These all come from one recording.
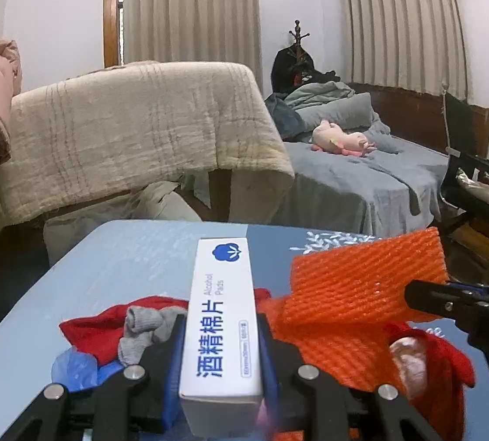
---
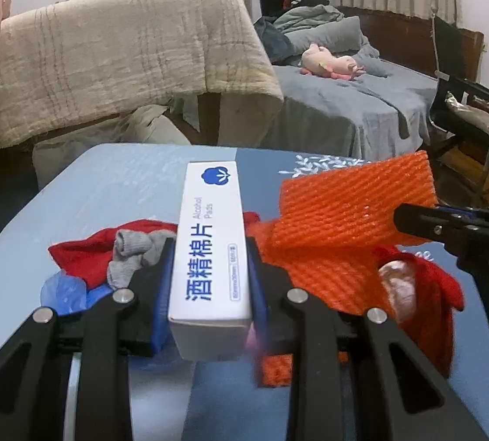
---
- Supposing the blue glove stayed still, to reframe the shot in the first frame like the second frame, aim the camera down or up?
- down
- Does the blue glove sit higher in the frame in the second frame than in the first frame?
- yes
